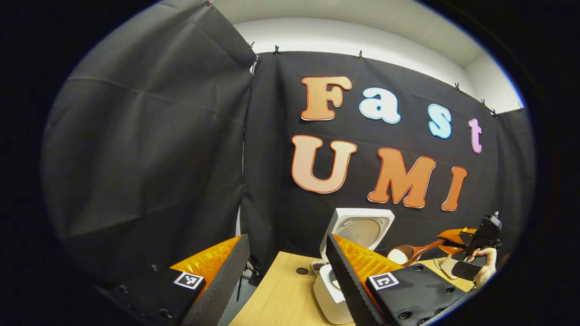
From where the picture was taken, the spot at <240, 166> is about 92cm away.
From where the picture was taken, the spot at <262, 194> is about 95cm away.
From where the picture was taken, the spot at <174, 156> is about 47cm away.
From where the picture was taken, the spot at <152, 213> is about 37cm away.
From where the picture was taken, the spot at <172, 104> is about 42cm away.
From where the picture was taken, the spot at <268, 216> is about 96cm away.
